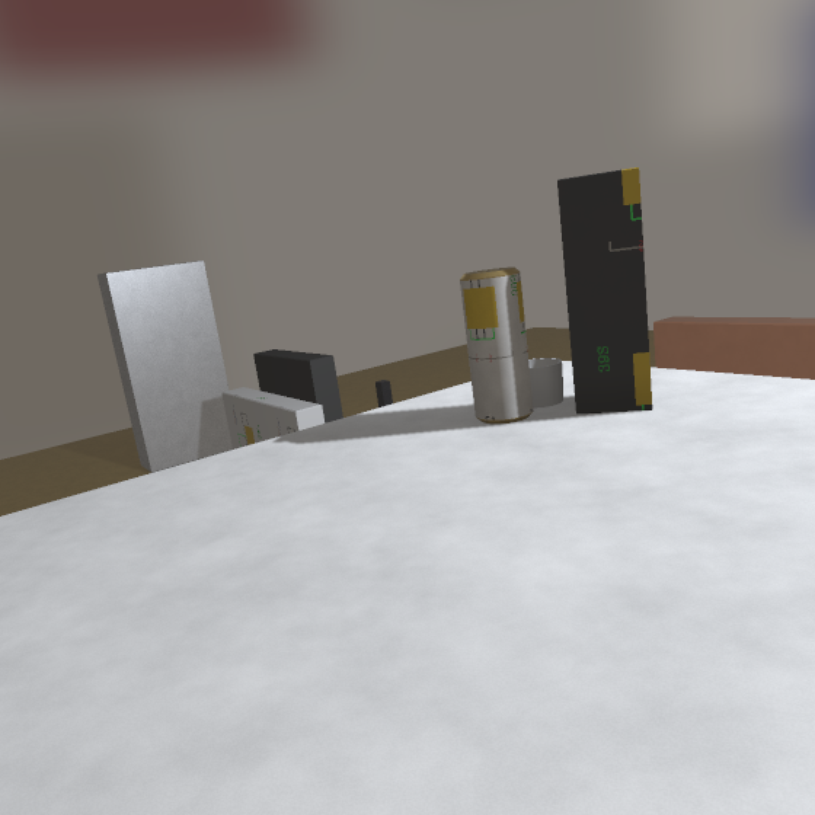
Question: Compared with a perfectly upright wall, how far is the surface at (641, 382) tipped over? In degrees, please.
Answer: about 0°

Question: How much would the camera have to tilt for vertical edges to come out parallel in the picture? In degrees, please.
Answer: about 13°

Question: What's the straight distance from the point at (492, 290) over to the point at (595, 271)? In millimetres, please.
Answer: about 87 mm

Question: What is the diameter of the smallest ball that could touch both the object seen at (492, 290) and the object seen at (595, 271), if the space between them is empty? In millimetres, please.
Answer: about 38 mm

